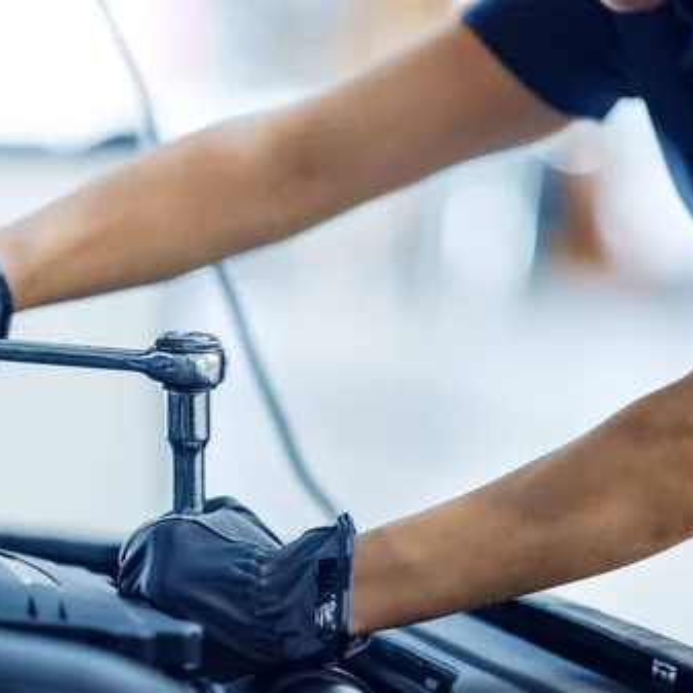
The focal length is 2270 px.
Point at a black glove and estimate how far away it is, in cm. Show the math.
Pixel: (247, 587)
Opposite edges: (122, 548), (362, 640)
Apparent span = √((362 - 122)² + (640 - 548)²) = 257 px
Actual span ≈ 13.7 cm
Distance = focal length × actual span / apparent span = 2270 × 13.7 / 257 = 121.0 cm
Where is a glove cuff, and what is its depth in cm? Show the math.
Pixel: (336, 589)
Opposite edges: (336, 519), (338, 661)
Apparent span = √((338 - 336)² + (661 - 519)²) = 142 px
Actual span ≈ 7.6 cm
Distance = focal length × actual span / apparent span = 2270 × 7.6 / 142 = 121.5 cm
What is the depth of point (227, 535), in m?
1.239
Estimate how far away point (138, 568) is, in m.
1.223
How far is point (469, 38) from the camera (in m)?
1.687
